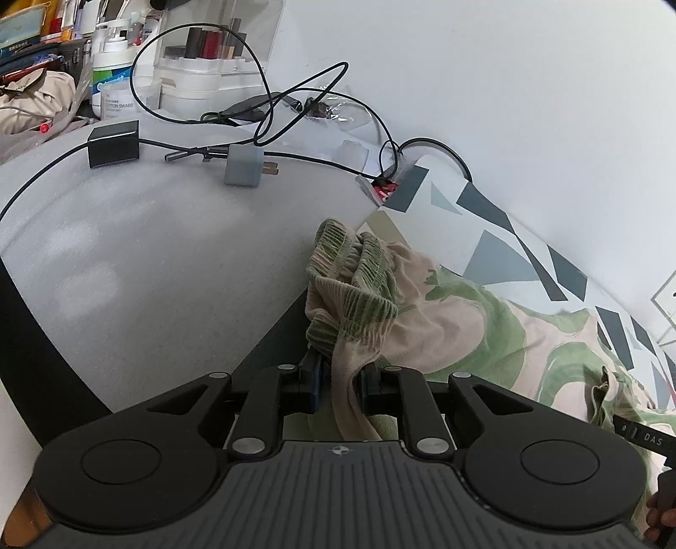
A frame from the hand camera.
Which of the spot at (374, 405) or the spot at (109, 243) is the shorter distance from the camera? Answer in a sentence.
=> I'd say the spot at (374, 405).
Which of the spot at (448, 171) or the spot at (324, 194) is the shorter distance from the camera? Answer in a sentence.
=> I'd say the spot at (324, 194).
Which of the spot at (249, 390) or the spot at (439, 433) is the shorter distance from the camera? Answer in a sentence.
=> I'd say the spot at (439, 433).
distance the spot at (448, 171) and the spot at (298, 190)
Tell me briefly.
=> About 300 millimeters, straight-line.
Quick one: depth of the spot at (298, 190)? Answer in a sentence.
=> It's 304 millimeters away.
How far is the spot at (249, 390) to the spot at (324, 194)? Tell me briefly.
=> Looks like 264 millimeters.
